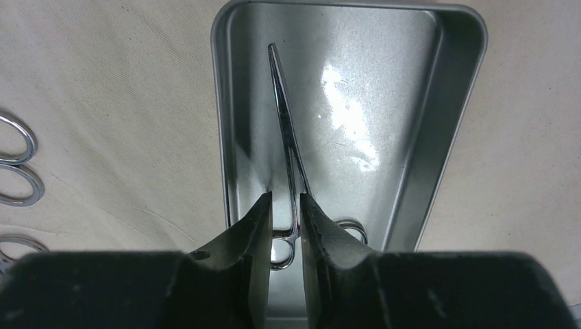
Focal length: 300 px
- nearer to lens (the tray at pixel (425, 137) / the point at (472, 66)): point at (472, 66)
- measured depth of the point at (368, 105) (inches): 5.2
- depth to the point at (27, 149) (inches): 5.3
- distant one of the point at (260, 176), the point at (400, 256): point at (260, 176)
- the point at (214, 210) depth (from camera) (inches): 6.2
